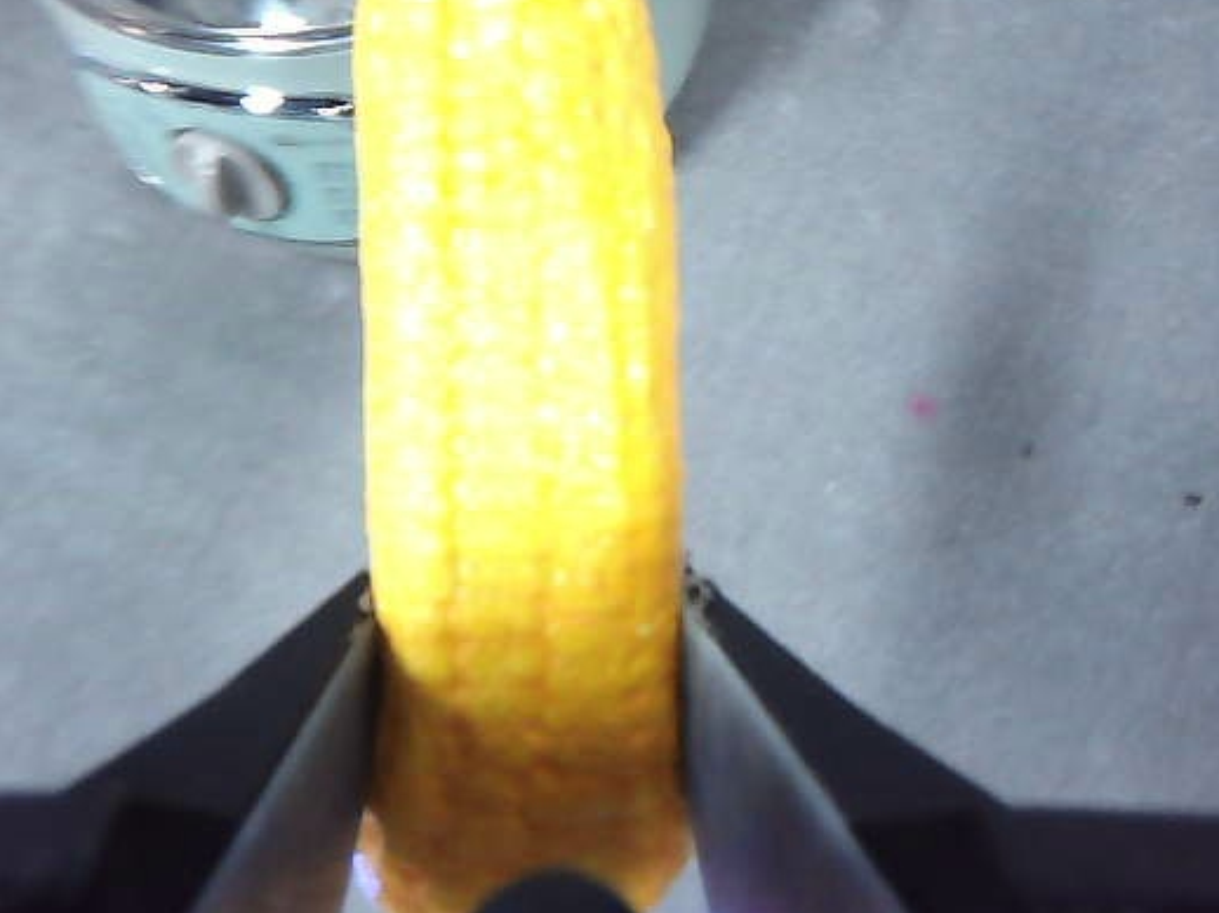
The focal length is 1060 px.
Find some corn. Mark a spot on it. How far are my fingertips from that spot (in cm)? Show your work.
Where the fingertips would meet: at (540, 598), depth ≈ 13.4 cm
Corn: at (518, 302), depth ≈ 10.5 cm
Forward = object depth - fingertip depth = 10.5 - 13.4 = -2.9 cm
Right of the fingertips ≈ -0.2 cm
Down from the fingertips ≈ -3.5 cm
Total distance = sqrt(forward^2 + right^2 + down^2) = sqrt((-2.9)^2 + (-0.2)^2 + (-3.5)^2) = 4.5 cm
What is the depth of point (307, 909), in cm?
9.5
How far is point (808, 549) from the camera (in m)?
0.36
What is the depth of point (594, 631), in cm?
10.7
